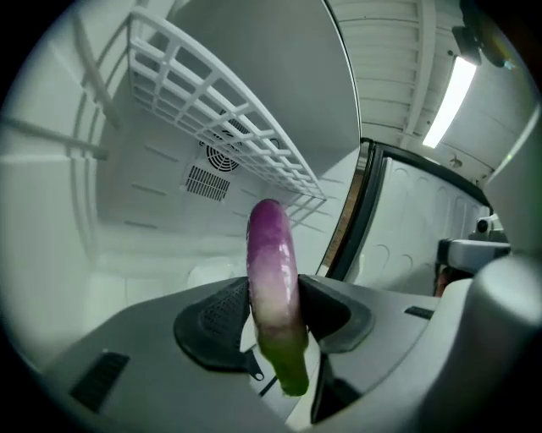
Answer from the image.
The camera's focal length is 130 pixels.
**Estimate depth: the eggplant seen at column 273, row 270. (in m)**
0.091 meters.

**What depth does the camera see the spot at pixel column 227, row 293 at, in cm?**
6.8 centimeters.

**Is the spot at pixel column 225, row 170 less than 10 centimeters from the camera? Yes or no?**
No.

